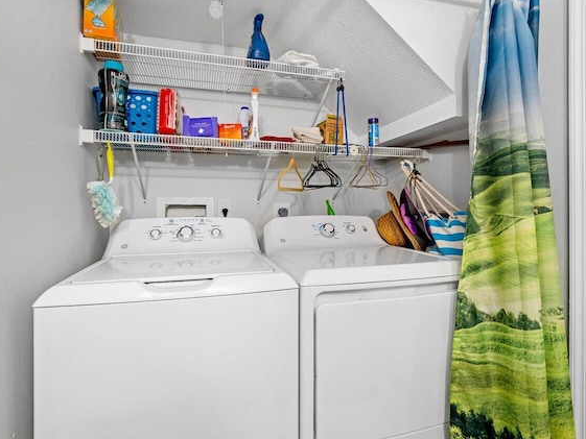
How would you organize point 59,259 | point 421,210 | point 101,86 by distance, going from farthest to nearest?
1. point 421,210
2. point 101,86
3. point 59,259

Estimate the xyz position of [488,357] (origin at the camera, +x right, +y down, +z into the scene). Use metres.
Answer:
(0.65, 0.46, 1.04)

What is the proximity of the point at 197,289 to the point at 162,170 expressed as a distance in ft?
3.53

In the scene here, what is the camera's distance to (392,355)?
3.35 feet

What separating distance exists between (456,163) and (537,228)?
710 mm

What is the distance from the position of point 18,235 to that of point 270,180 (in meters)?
1.27

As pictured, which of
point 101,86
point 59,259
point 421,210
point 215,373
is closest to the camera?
point 215,373

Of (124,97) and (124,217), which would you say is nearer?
(124,97)

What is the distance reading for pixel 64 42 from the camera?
1049 millimetres

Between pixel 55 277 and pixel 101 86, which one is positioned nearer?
pixel 55 277

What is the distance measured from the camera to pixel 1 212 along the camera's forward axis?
28.2 inches

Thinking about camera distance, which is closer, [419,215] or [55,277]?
[55,277]

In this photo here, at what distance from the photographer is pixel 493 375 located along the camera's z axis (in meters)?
1.03

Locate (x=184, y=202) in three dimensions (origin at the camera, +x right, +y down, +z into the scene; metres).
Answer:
(-0.62, -0.10, 1.71)

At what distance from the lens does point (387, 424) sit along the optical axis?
1.02 meters

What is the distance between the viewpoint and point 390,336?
3.33ft

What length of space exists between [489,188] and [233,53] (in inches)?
61.3

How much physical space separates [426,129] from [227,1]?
1154 mm

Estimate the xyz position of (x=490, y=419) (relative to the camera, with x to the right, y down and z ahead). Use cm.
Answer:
(65, 66, 102)

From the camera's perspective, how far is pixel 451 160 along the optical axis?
1666 mm

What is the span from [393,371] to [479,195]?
678mm

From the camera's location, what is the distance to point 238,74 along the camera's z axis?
1.56 metres

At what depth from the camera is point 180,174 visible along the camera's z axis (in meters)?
1.73
